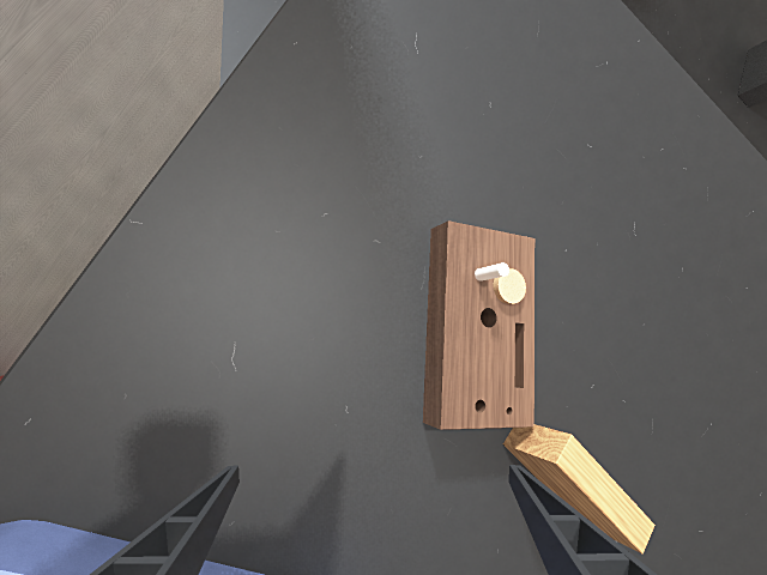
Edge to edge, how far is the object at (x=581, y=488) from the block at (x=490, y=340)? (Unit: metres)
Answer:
0.005
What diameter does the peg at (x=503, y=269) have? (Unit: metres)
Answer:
0.011
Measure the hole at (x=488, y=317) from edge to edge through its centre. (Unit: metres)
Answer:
0.017
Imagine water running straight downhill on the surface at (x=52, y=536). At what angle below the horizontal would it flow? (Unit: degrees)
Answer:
90
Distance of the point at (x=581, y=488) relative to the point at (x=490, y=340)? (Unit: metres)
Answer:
0.133
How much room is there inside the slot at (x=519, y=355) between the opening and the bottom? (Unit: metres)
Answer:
0.011
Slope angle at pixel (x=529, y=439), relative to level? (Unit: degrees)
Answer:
90
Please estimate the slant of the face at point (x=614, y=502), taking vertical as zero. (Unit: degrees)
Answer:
90
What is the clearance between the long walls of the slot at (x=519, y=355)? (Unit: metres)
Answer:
0.010
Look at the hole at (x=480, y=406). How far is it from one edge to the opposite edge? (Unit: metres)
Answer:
0.011
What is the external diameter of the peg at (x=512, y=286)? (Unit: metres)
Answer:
0.030
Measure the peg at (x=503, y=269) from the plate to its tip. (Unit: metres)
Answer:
0.030
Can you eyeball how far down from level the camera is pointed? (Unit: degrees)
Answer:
66
